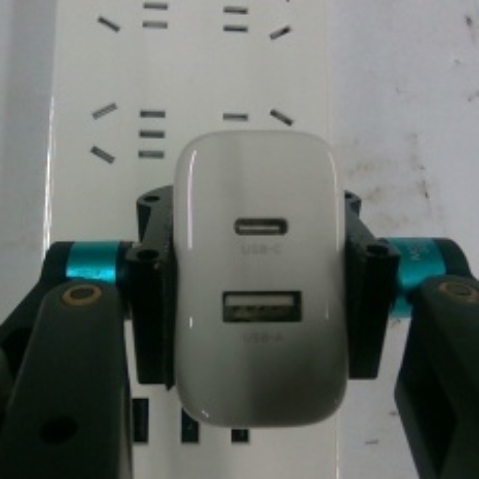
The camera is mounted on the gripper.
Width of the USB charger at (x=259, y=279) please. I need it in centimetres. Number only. 3.3
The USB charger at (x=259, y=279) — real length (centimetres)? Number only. 6.0
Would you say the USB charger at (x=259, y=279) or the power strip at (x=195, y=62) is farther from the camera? power strip
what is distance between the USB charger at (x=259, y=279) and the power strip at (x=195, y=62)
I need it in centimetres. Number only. 8.1
